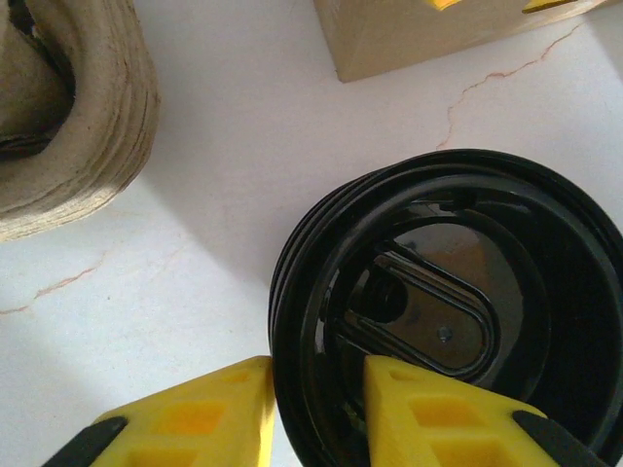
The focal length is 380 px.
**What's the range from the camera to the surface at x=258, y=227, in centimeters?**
15.8cm

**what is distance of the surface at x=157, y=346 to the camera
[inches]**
6.1in

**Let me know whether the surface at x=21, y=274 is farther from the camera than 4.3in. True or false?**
True

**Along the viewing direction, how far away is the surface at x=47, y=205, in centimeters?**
9.5cm

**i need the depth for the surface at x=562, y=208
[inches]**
3.7in

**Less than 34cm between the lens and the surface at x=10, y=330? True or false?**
True

